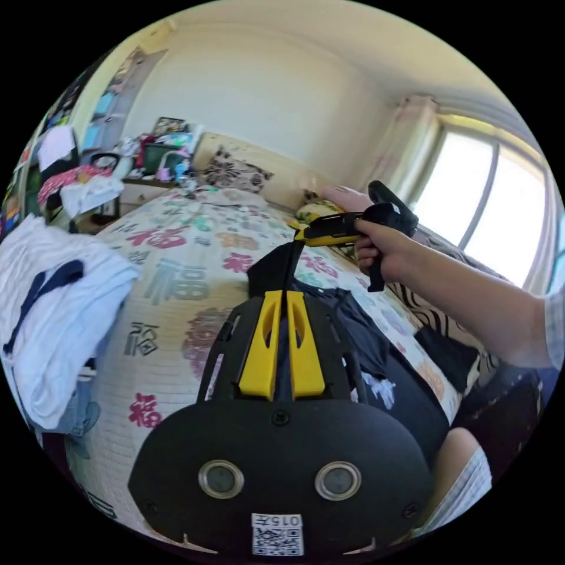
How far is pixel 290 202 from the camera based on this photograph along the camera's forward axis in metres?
1.591

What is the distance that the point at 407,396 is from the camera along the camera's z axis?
26.7 cm

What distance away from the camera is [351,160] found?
5.165 feet

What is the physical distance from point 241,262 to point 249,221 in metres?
0.509

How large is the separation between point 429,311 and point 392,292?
278 millimetres

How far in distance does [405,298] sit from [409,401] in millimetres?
796

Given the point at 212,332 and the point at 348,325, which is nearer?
the point at 212,332

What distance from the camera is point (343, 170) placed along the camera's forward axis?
1630mm

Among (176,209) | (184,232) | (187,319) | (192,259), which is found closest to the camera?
(187,319)

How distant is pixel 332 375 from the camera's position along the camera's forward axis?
0.211ft

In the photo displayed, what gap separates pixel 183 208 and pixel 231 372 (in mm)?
903

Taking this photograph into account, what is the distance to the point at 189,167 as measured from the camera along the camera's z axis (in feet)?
3.558

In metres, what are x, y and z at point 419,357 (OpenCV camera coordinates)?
(0.485, 0.246, 0.440)

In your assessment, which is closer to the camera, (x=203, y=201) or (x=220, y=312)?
(x=220, y=312)

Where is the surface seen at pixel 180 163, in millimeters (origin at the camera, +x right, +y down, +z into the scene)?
(-873, -1049, 985)

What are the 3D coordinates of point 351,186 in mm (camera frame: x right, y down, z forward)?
(786, -1186, 1612)

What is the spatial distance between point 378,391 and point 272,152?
1.934m

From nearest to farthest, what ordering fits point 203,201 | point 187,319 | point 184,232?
point 187,319 → point 184,232 → point 203,201

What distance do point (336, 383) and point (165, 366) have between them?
23.0cm

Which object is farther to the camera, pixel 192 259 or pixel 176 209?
pixel 176 209

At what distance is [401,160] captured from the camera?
3.464 ft

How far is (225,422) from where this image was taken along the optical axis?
0.141 feet

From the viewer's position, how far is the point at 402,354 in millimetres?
383
